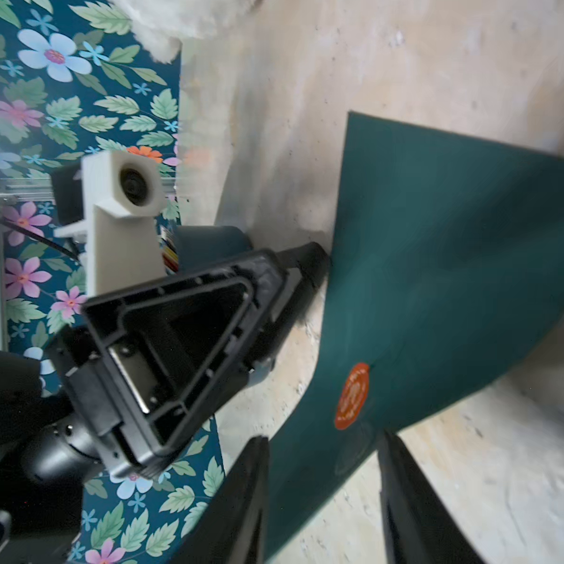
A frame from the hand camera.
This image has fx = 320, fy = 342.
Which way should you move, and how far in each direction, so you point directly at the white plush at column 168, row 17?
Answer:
Shift it 0.087 m to the left and 0.130 m up.
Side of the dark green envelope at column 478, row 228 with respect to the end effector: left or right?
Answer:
I'd say right.
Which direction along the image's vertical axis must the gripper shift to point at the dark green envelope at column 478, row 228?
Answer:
In the picture, up.
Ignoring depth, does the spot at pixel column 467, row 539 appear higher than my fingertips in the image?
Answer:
No.
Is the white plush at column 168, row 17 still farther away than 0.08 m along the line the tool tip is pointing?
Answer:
Yes.
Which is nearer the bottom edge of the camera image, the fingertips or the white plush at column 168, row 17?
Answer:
The fingertips are closer to the bottom edge than the white plush at column 168, row 17.
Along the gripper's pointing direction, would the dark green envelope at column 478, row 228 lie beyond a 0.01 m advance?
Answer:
Yes.
